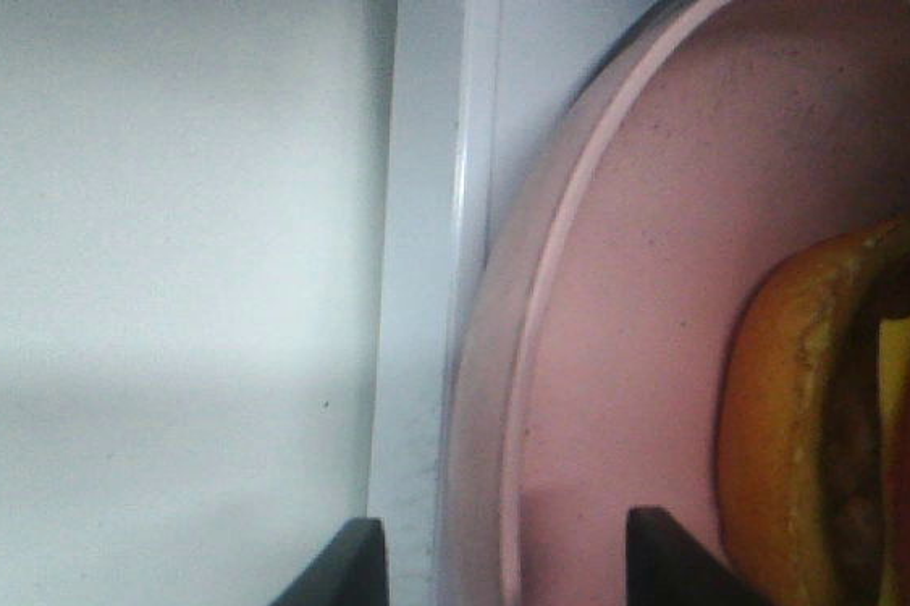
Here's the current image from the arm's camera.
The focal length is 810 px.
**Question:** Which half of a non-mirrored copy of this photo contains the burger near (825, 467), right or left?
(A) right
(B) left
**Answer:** A

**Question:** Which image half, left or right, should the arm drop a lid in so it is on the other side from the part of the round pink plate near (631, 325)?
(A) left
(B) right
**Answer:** A

